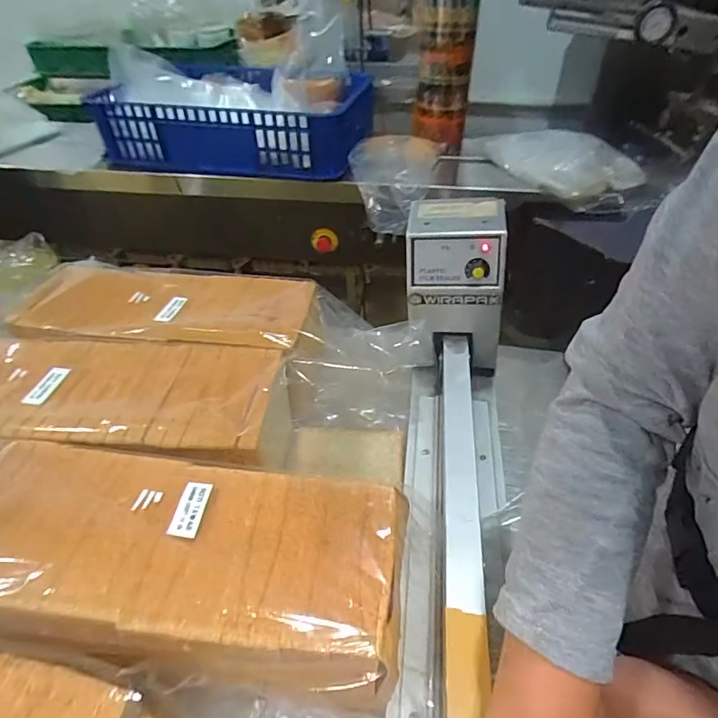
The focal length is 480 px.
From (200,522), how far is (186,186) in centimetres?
99.7

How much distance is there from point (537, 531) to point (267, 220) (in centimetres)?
111.1

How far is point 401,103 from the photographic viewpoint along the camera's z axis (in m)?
1.329

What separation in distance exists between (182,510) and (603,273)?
3.426ft

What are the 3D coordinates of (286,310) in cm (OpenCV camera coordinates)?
(-8.0, -5.3, 52.1)

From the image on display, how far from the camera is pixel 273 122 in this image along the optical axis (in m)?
0.984

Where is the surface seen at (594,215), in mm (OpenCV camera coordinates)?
(504, -307, 1020)

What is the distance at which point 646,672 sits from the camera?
30.2cm

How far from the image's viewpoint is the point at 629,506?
247 mm

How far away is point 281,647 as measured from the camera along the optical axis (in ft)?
0.934

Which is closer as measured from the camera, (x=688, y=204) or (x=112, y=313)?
(x=688, y=204)

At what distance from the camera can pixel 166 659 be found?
0.287 m

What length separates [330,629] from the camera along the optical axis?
0.960ft

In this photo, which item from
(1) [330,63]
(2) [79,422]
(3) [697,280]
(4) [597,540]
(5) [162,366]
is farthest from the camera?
(1) [330,63]

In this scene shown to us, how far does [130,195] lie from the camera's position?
3.957 feet

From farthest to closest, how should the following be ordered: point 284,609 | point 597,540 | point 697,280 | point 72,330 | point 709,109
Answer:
point 709,109 → point 72,330 → point 284,609 → point 597,540 → point 697,280

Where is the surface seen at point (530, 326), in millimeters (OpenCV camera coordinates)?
(408, -77, 1136)

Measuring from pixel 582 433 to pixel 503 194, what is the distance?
3.030ft

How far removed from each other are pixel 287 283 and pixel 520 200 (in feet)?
2.282

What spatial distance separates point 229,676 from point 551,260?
3.373 feet

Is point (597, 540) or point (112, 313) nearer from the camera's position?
point (597, 540)

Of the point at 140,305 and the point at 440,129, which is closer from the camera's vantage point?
the point at 140,305

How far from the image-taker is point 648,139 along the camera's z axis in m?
1.100
